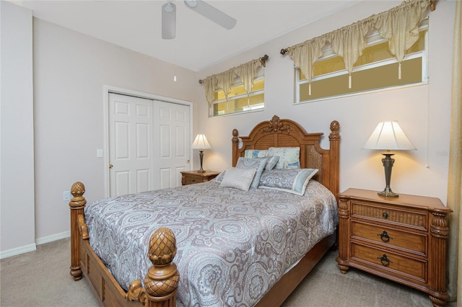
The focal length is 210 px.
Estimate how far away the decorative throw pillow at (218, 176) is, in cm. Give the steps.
Endpoints: (213, 181), (225, 170)
Real size: about 21.7 cm
Apparent size = sqrt((225 - 213)^2 + (181 - 170)^2) = 16 px
Depth = focal length * real size / apparent size = 210 * 21.7 / 16 = 284.8 cm
